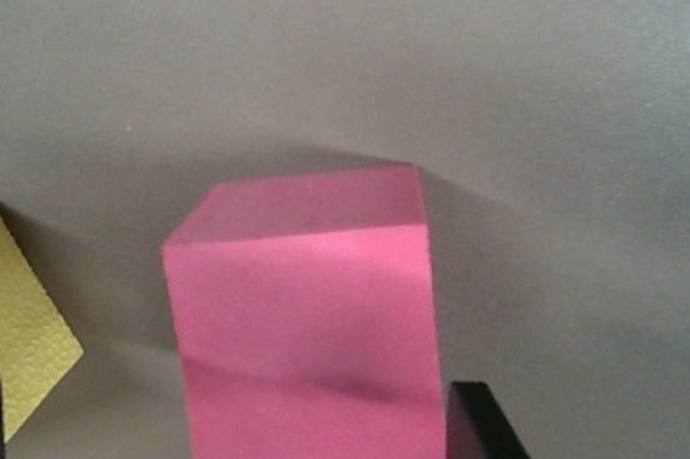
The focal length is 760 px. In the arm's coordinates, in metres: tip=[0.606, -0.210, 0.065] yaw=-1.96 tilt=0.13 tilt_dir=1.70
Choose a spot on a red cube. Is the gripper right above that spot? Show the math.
Red cube: pixel (307, 319)
Going straight down, the gripper lands at: (235, 394)
Gap right in the picture ≈ 0.017 m
Gap up in the picture ≈ 0.019 m
Picture right, in the arm's axes = (cos(yaw), sin(yaw)) = (cos(-1.96), sin(-1.96)) = (-0.379, -0.925)
Picture up, in the arm's axes = (-sin(yaw), cos(yaw)) = (0.925, -0.379)
Move = gap right * picture right + gap up * picture up = 0.017 * (-0.379, -0.925) + 0.019 * (0.925, -0.379) = (0.011, -0.023) m
Goal = tip + move = (0.606, -0.210) + (0.011, -0.023) = (0.617, -0.233) m
Distance to move = sqrt(0.011^2 + (-0.023)^2) = 0.025 m
Lined up (within 0.02 m)? 0.025 >= 0.02, so no
